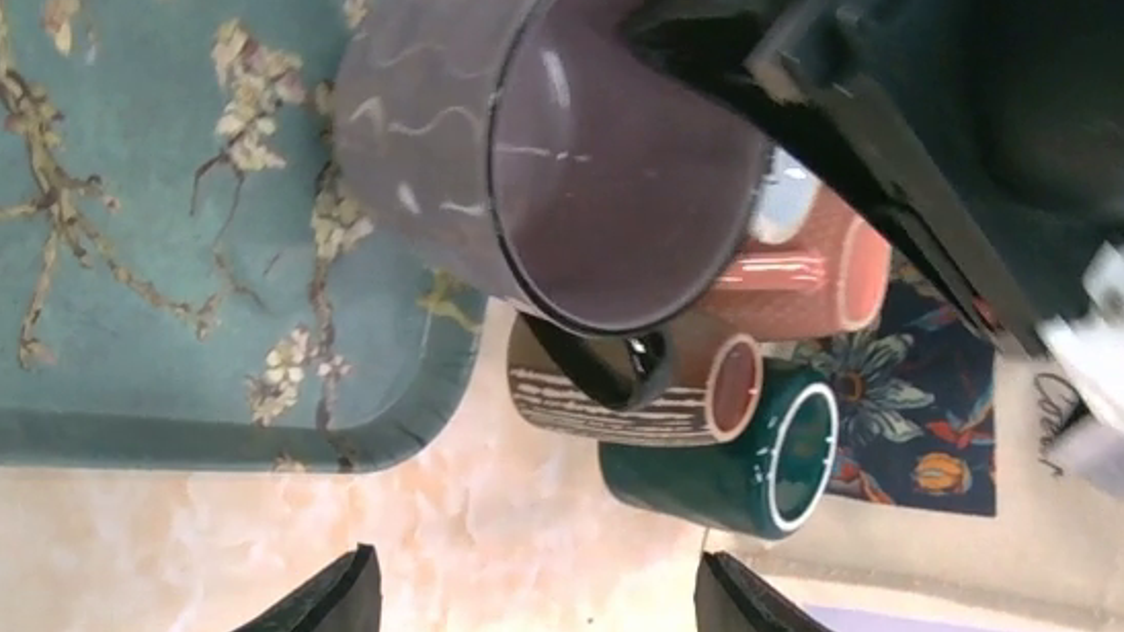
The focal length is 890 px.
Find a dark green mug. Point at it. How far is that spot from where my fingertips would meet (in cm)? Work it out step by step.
Where the fingertips would meet: at (538, 572), depth ≈ 14.9 cm
Dark green mug: at (739, 485), depth ≈ 38.5 cm
Ahead = object depth - fingertip depth = 38.5 - 14.9 = 23.6 cm
Right of the fingertips ≈ 8.1 cm
Down from the fingertips ≈ -0.5 cm
Straight-line distance = √(ahead² + right² + down²) = √(23.6² + 8.1² + (-0.5)²) = 25.0 cm
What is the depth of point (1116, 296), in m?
0.184
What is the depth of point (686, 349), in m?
0.323
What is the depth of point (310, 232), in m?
0.270
